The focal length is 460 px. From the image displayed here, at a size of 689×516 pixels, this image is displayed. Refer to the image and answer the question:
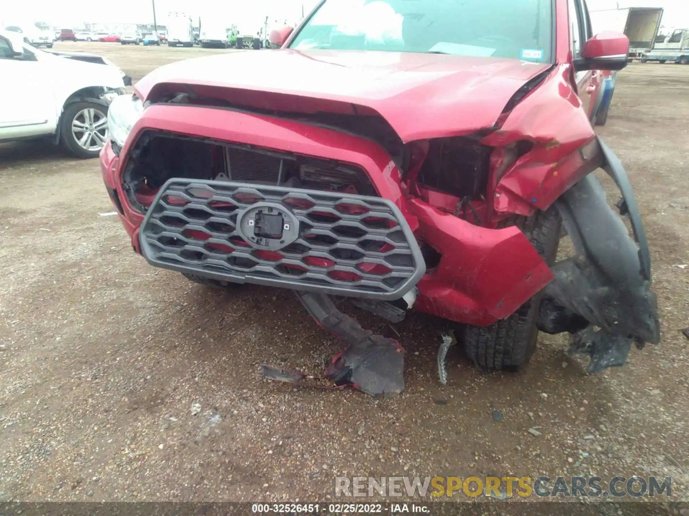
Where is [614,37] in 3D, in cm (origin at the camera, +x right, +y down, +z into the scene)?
(142, -116, 240)

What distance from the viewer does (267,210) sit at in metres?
1.57

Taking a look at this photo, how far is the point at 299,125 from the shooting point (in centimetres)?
160

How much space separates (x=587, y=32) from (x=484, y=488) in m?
3.88

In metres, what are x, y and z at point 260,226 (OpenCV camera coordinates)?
(-0.29, -0.11, 1.59)

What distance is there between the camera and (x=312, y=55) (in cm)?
242

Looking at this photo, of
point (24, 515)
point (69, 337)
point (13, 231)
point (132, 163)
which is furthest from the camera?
point (13, 231)

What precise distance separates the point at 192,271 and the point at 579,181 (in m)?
1.49

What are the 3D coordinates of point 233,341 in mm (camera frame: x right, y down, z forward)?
(-587, 443, 2410)

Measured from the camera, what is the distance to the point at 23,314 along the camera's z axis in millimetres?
2656

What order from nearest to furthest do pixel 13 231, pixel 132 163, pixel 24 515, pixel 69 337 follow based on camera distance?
pixel 24 515
pixel 132 163
pixel 69 337
pixel 13 231

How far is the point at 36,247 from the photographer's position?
3.48 metres

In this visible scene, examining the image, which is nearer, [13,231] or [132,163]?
[132,163]

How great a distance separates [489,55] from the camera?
2355mm

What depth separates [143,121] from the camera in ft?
5.65

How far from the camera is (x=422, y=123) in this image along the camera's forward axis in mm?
1488

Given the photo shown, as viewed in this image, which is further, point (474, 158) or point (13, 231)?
point (13, 231)

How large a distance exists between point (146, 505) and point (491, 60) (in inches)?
92.4

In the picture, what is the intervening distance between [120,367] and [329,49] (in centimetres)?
206

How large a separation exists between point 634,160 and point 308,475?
5804mm

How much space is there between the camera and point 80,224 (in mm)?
3928

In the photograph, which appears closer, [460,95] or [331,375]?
[460,95]

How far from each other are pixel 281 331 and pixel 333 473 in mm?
950
